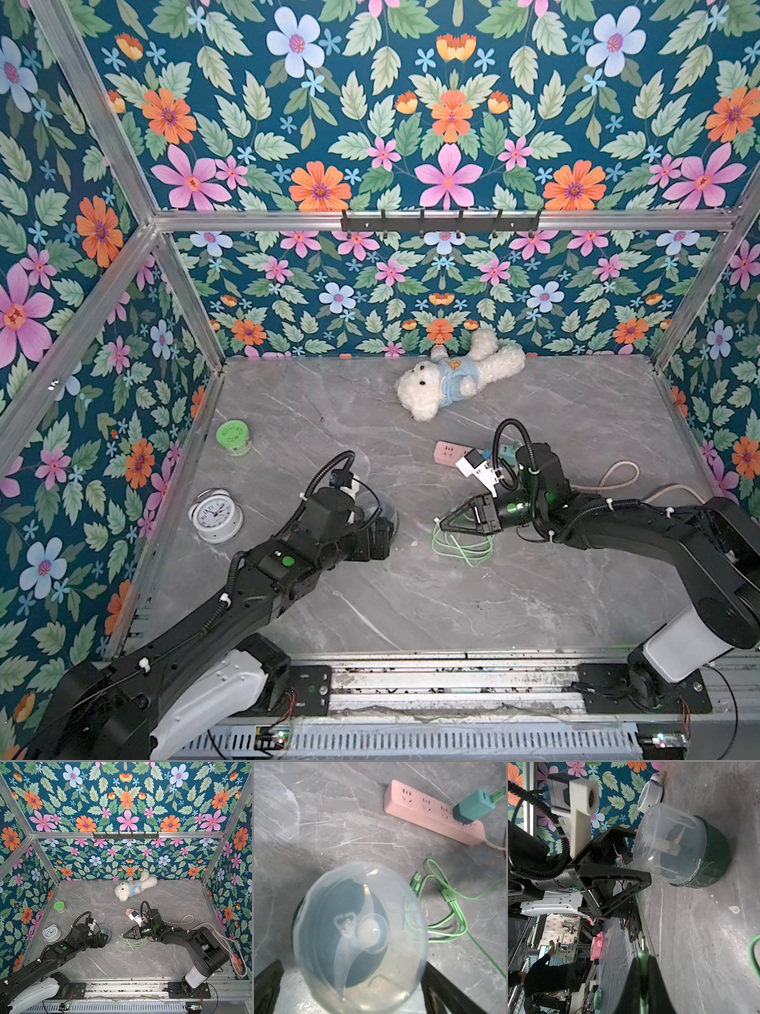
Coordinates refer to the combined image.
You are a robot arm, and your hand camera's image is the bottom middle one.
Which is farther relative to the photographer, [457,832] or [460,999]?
[457,832]

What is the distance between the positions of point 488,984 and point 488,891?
0.175 m

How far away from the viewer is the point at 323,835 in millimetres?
192

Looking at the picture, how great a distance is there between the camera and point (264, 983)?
0.062 meters

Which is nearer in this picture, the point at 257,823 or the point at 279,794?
the point at 257,823

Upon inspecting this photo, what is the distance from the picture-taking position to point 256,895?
13.6 centimetres

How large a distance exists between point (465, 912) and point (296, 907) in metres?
0.306

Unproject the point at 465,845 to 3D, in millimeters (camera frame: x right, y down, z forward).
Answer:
(185, -90, 358)

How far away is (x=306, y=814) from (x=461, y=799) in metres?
0.382

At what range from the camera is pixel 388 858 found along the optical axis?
0.243m

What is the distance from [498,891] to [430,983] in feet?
1.244

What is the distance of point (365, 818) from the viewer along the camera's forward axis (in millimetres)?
237

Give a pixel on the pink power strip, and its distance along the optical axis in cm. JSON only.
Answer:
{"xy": [432, 812], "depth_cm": 28.0}

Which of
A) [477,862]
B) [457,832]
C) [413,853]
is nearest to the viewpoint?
[413,853]

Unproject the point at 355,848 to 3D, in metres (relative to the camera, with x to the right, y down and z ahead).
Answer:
(-0.039, -0.057, 0.215)

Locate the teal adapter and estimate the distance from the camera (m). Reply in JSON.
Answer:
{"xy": [472, 808], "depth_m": 0.282}

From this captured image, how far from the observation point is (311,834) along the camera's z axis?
0.183 m

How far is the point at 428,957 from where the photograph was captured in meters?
0.240

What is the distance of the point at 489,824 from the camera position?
1.439ft
